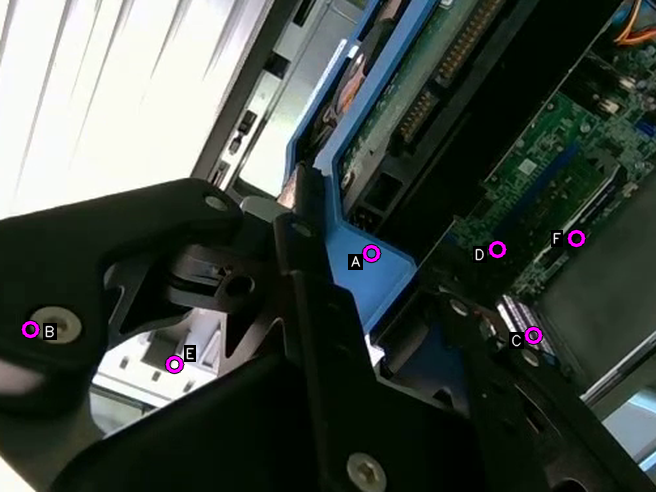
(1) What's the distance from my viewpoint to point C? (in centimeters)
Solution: Around 47 cm.
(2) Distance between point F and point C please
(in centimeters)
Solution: Around 11 cm.
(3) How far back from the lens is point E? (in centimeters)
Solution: Around 59 cm.
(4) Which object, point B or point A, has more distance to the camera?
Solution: Point A.
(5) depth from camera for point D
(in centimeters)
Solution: Around 48 cm.
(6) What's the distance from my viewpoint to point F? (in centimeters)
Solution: Around 50 cm.
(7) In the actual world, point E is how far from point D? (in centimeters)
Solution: Around 38 cm.
